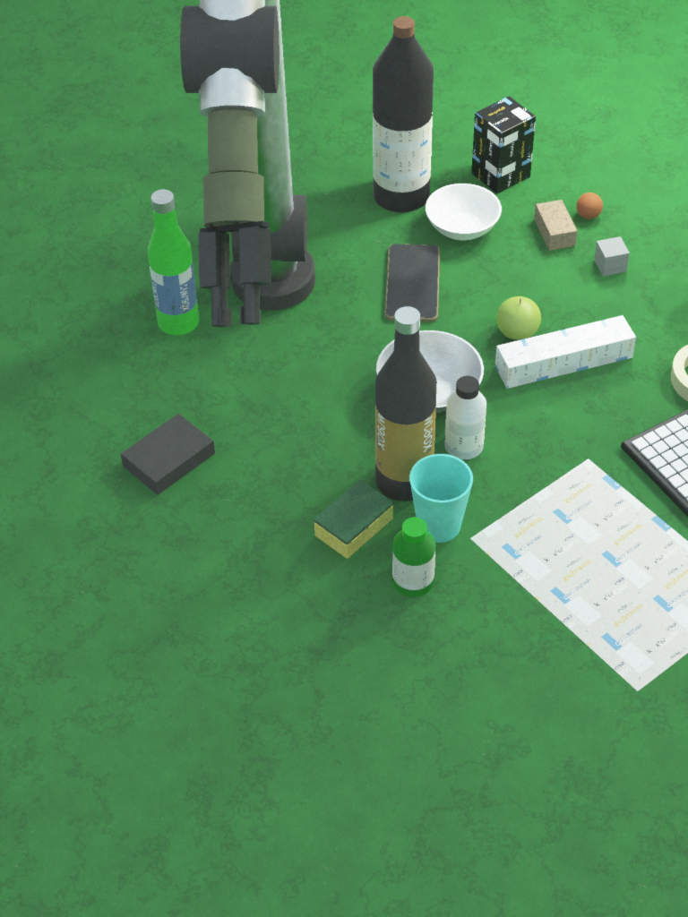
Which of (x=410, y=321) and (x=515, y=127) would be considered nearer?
(x=410, y=321)

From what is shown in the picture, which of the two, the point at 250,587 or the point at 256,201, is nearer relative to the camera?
the point at 256,201

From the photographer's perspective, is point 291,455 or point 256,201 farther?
point 291,455

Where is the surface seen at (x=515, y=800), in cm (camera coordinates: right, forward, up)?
(19.4, 183.8, -38.6)

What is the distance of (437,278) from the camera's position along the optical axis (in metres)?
2.384

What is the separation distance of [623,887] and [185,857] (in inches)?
18.87

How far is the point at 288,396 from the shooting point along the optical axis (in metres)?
2.247

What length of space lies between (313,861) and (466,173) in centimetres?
119.3

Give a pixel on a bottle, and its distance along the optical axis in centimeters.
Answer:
(465, 419), 210.7 centimeters

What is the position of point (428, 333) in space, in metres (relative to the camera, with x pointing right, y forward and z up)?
(0.118, 2.265, 0.174)

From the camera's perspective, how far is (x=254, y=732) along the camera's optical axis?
1.900 meters

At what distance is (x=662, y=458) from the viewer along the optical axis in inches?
84.28

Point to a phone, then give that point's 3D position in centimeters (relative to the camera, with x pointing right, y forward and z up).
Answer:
(413,280), at (10.2, 238.2, 26.0)

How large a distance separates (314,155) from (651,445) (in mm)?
777

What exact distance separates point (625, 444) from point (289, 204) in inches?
22.26

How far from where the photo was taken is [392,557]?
1999 mm

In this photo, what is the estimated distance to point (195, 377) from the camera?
227.3cm

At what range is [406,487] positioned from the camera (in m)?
2.101

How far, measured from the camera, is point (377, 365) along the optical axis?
2.222 metres
